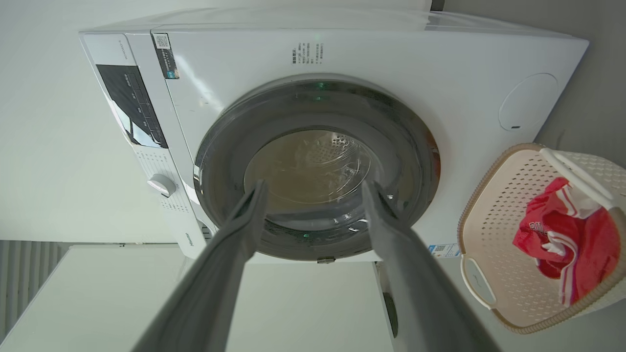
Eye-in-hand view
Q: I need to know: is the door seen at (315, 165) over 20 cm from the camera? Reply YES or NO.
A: YES
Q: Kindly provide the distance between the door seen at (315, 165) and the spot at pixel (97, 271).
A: ~148.6 cm
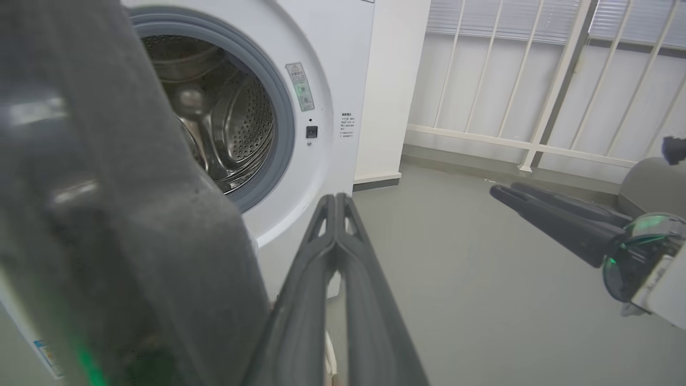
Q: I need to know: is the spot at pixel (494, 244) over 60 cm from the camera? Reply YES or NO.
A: YES
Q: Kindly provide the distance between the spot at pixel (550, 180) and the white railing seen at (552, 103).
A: ~50.8 cm
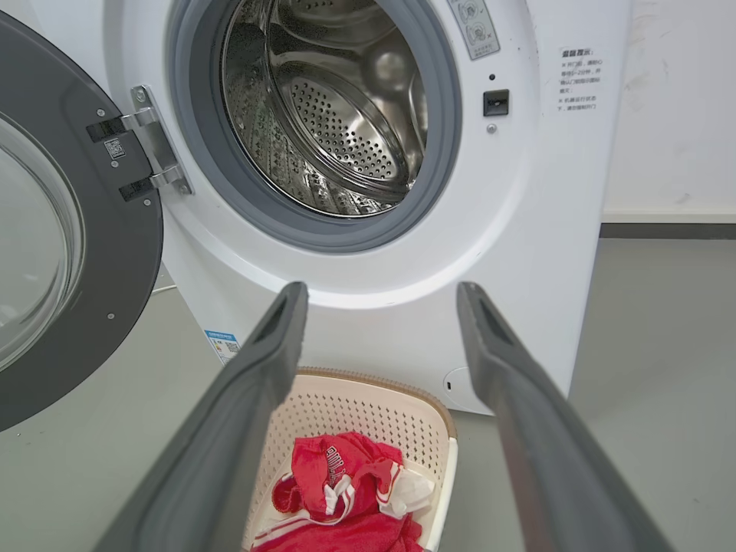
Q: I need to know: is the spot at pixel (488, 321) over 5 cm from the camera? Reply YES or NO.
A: YES
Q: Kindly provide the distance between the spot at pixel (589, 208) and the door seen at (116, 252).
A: ~53.2 cm
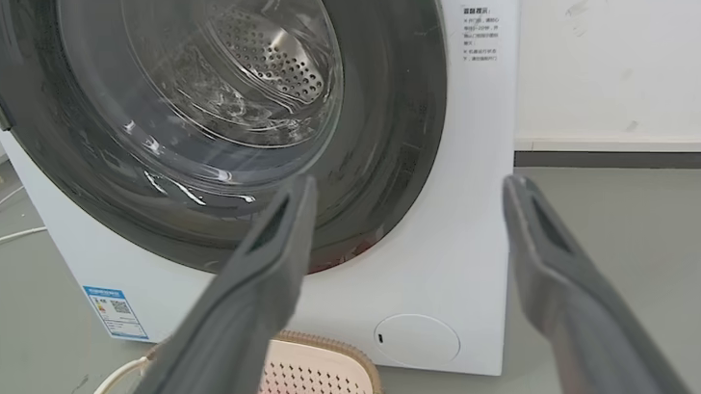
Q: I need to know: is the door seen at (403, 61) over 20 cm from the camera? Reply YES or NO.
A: YES
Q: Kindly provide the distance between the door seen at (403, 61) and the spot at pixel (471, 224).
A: ~21.1 cm
